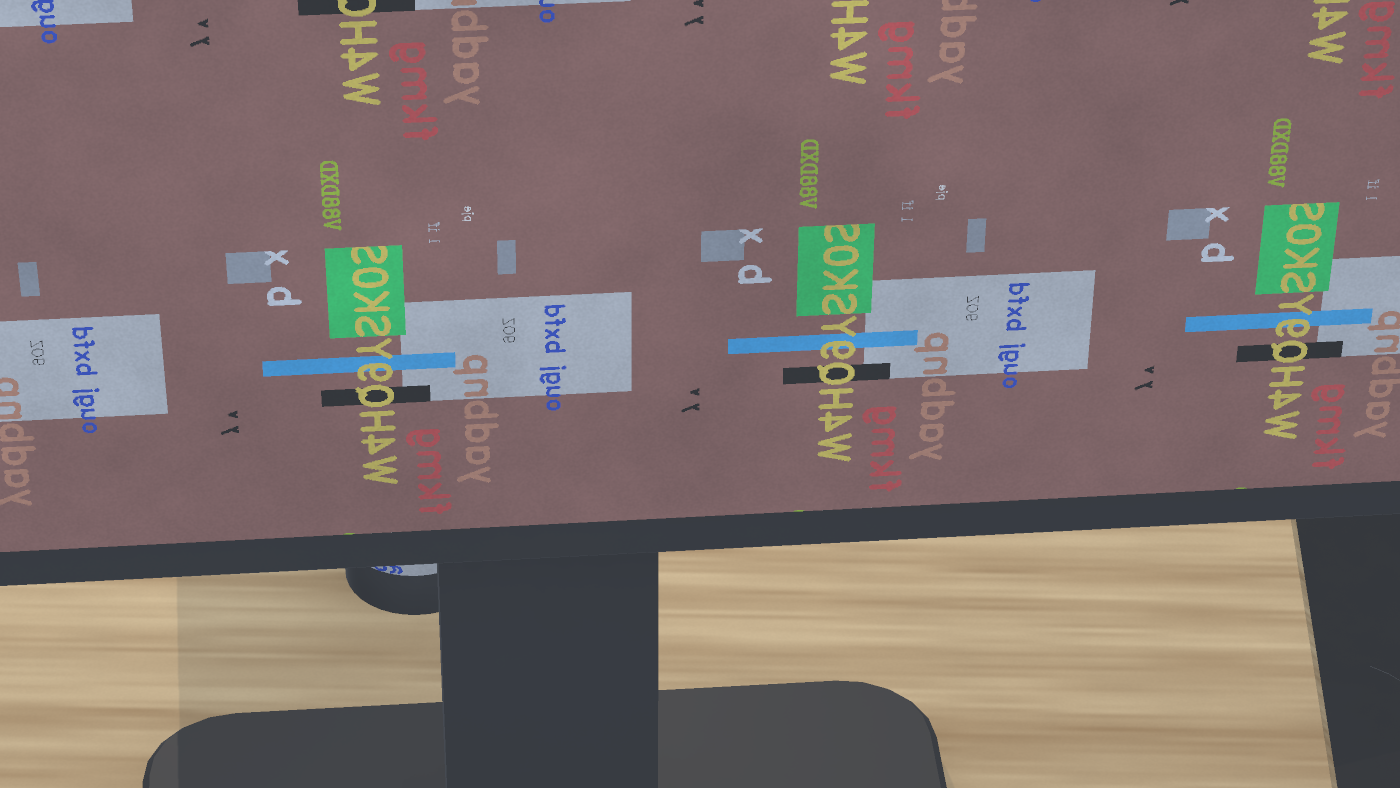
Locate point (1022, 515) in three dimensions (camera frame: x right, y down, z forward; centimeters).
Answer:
(8.0, 3.0, 103.9)

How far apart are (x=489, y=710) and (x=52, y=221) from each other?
0.19m

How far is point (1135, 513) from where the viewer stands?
1.04m

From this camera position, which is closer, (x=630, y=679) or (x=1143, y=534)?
(x=630, y=679)

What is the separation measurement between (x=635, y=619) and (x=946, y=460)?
94 mm

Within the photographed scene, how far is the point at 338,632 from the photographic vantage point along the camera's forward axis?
3.985 ft

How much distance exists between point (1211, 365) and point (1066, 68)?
9.7 cm

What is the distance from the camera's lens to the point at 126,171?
952 mm

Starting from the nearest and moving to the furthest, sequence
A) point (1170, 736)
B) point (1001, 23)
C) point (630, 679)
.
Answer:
point (1001, 23)
point (630, 679)
point (1170, 736)

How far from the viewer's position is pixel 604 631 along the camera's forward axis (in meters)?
1.06

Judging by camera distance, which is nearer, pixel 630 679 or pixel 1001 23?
pixel 1001 23

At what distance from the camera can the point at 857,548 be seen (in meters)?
1.25

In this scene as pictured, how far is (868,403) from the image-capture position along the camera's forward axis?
1.01 meters

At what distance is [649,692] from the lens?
1.08 m

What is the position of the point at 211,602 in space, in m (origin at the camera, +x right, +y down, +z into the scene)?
(-0.143, 0.061, 1.225)

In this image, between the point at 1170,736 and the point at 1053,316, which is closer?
the point at 1053,316

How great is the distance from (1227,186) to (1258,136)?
0.050 ft

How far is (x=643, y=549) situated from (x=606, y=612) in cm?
3.1

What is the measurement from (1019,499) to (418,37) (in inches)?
7.97

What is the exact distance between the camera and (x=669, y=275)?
984mm

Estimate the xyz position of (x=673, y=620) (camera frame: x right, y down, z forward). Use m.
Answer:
(-0.008, 0.066, 1.220)

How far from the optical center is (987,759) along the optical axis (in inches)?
46.24

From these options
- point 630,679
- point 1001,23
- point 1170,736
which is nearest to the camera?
point 1001,23
